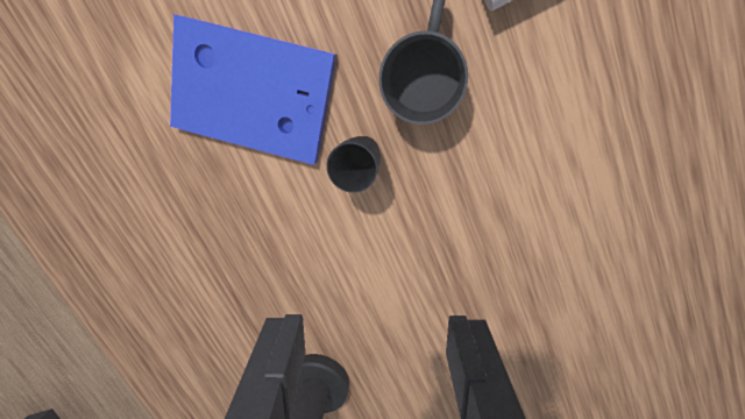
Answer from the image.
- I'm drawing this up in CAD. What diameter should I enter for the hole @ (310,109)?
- Roughly 0.9 cm.
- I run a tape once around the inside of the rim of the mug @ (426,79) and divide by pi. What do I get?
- Roughly 7.2 cm.
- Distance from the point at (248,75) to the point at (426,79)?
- Roughly 18.4 cm.
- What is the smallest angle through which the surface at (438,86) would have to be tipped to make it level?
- Roughly 0 deg.
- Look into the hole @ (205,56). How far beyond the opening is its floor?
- Roughly 0.7 cm.
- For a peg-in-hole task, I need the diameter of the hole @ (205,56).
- Roughly 2.4 cm.
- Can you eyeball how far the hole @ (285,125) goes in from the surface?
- Roughly 1.2 cm.
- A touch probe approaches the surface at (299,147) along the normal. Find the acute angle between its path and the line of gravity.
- Roughly 0 deg.
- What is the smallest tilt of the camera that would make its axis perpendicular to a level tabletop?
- Roughly 22 deg.
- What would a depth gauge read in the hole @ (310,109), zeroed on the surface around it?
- Roughly 0.4 cm.
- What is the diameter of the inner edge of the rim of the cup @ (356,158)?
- Roughly 4.6 cm.
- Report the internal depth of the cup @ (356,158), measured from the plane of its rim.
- Roughly 7.0 cm.
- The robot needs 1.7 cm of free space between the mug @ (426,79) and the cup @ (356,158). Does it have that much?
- Yes.
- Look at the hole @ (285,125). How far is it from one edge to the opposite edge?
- Roughly 1.8 cm.
